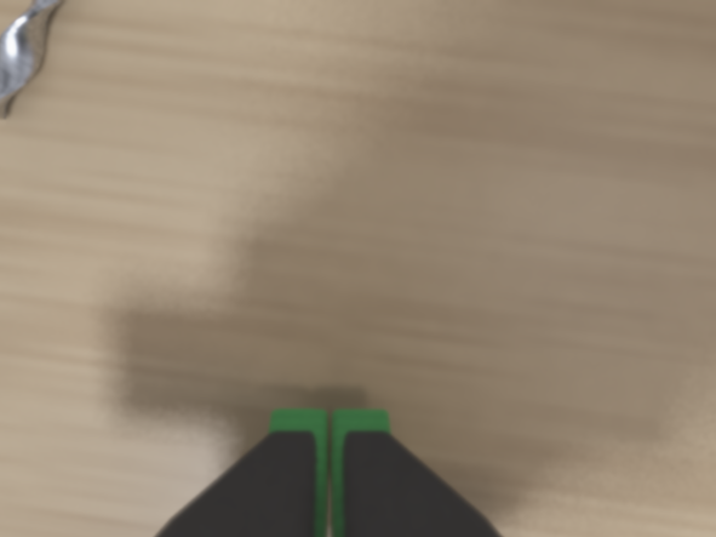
depth from camera for the surface at (665, 155) 76 millimetres.
Forward gap along the gripper's pointing direction between gripper tips and the surface at (252, 323)? That'd be 12 millimetres.
How far to go forward till I'm level with the surface at (132, 229)? Roughly 19 millimetres ahead of the tips.
Is the gripper lined up with the surface at (252, 323) to within 40 millimetres? Reply YES or NO. YES
on the wrist cam picture how far up or down is the surface at (665, 155) from where the fingers aim 44 millimetres up in the wrist view.
Is the surface at (132, 229) leftward or rightward of the gripper? Left for the surface at (132, 229).
How far above or below the gripper's pointing line is the surface at (132, 229) in the wrist camera image? You need 32 millimetres up.
